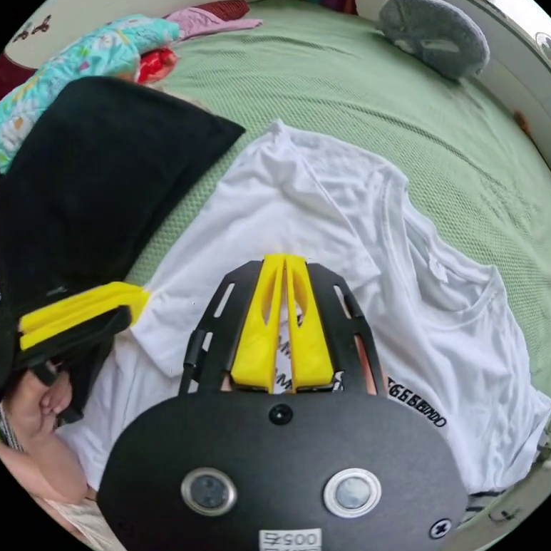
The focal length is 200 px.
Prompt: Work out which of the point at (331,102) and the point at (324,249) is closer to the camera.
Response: point at (324,249)

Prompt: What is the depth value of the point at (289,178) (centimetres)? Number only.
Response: 19.6

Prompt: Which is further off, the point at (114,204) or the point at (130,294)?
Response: point at (130,294)

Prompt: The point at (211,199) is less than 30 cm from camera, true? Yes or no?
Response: Yes

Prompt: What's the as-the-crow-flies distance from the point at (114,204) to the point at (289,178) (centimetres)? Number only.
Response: 17.7

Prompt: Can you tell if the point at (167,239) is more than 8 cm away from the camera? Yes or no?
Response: Yes

